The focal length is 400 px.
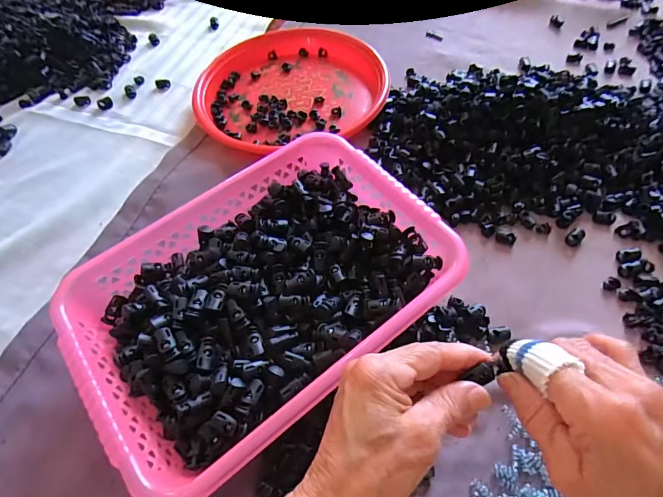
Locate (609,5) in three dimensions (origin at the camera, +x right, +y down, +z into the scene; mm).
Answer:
(438, -382, 636)

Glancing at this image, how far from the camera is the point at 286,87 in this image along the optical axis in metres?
0.572

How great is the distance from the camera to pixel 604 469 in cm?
17.8

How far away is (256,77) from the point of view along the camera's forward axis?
23.26 inches

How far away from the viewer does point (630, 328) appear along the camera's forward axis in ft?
1.249

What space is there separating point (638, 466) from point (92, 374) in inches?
13.31

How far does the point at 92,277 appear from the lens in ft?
1.156

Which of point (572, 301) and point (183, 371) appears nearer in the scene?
point (183, 371)

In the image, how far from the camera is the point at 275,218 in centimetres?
39.6

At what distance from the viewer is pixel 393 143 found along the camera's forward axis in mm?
494

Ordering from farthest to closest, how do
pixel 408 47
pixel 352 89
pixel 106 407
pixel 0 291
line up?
pixel 408 47 → pixel 352 89 → pixel 0 291 → pixel 106 407

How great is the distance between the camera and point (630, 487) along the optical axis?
0.172 m

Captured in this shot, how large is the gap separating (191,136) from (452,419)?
1.532 ft

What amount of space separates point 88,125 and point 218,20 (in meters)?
0.286

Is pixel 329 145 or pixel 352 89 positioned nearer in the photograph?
pixel 329 145

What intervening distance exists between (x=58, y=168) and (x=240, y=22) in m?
0.373

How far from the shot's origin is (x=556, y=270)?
41.6cm

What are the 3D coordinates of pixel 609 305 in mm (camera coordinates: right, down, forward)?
(271, 56, 393)

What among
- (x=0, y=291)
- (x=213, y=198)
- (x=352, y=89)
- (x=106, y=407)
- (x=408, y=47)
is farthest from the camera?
(x=408, y=47)

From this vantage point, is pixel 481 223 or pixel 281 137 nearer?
pixel 481 223

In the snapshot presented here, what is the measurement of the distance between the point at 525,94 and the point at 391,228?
9.36 inches

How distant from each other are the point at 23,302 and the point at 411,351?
417 millimetres

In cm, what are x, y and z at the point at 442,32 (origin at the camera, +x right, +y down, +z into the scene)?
(17.7, -34.4, 64.3)
